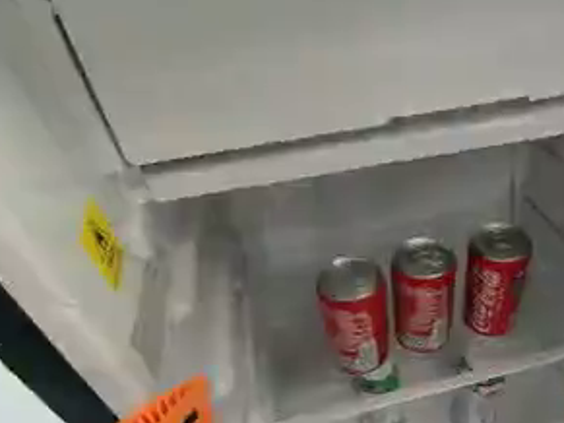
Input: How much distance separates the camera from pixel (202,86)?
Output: 227 mm
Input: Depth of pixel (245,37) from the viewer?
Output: 217 mm
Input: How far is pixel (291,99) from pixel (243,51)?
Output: 29 mm
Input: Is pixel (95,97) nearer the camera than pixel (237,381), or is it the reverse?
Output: Pixel (95,97)
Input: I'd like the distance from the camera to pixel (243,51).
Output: 220 mm
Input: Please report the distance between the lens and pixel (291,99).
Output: 234 mm
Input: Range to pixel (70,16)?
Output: 209 mm
